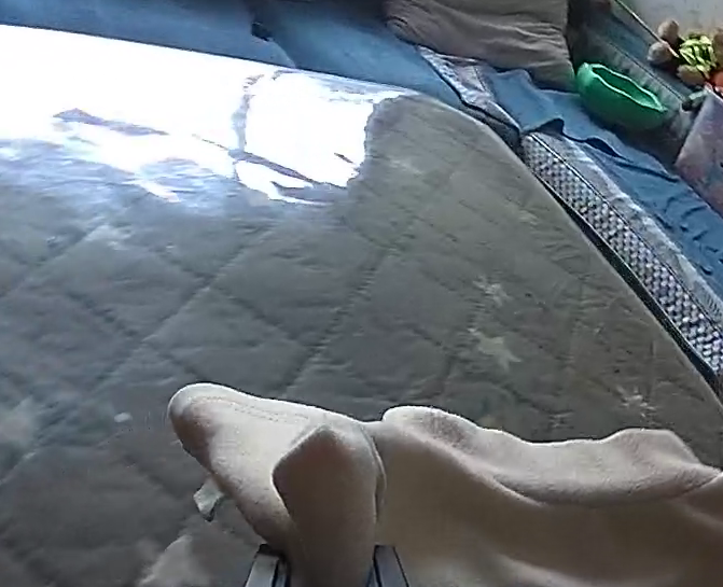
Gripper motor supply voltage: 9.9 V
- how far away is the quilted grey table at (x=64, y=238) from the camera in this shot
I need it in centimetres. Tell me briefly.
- Looking through the camera, the quilted grey table at (x=64, y=238) is about 33 cm away.
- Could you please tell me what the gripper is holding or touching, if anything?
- The gripper has a cream-coloured soft cloth between its jaws.
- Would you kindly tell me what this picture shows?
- The picture shows a gripper at a cream cloth on a shiny grey quilted-pattern surface, with blue seating, a cushion and a green bowl behind it.
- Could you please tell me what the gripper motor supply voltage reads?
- The gripper motor supply voltage reads 9.9 V.
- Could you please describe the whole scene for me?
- A large grey surface with a quilted diamond pattern and pale star shapes fills most of the view, with bright light glaring off its far left part. A cream-coloured soft cloth lies bunched up in the foreground, by the gripper. Beyond the surface there are blue fabrics, a brownish cushion, a green bowl and some colourful items in the top right corner.
